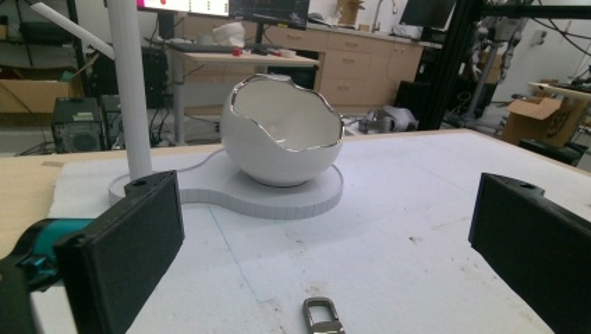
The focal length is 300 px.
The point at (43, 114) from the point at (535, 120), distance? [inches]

About 132.3 inches.

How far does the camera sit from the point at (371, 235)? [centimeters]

About 29.6 centimeters.

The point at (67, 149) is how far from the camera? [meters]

About 1.217 meters.

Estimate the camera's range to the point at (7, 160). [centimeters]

About 36.8 centimeters.

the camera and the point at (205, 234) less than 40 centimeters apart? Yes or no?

Yes.

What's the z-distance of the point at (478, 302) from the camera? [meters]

About 0.234 meters.

